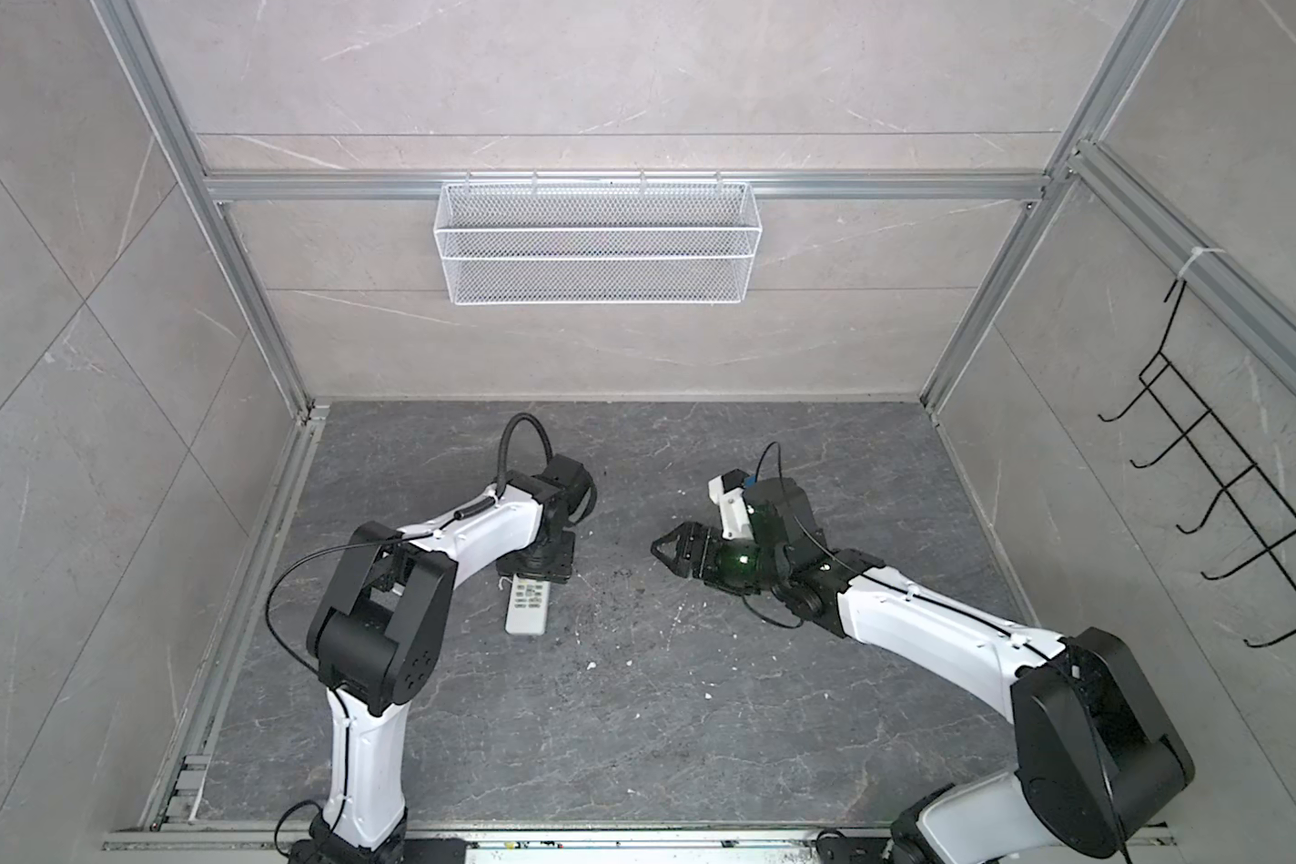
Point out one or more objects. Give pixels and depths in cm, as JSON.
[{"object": "white wire mesh basket", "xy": [502, 252], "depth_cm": 89.6}]
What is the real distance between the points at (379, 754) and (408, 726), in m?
0.28
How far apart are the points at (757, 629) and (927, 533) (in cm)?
34.1
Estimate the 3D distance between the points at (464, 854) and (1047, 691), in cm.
63.5
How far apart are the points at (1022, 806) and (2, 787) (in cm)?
91.8
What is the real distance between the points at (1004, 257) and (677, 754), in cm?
88.5
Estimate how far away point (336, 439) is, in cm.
118.2
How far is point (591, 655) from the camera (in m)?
0.92
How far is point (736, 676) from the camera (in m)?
0.90
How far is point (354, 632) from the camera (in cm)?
53.7
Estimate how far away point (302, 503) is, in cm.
109.3
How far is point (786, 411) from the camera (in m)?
1.22
